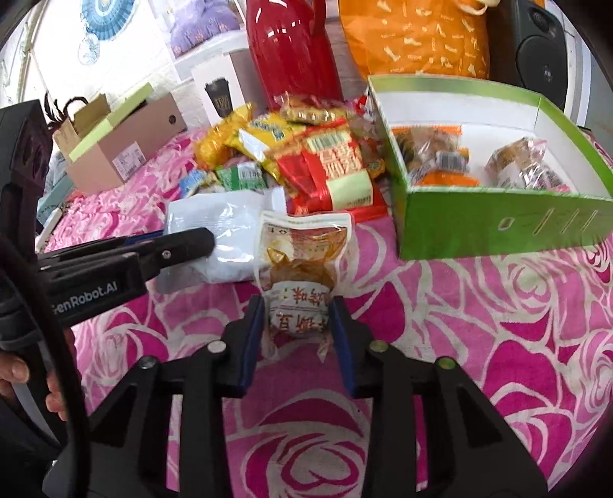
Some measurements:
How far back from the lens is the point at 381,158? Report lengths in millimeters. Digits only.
210
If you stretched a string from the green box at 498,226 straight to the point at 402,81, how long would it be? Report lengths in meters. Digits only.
0.208
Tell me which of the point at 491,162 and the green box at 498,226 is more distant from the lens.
point at 491,162
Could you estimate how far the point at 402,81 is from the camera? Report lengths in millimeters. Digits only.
210
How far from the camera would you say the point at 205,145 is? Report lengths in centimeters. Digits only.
26.7
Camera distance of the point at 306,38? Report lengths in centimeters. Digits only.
25.0
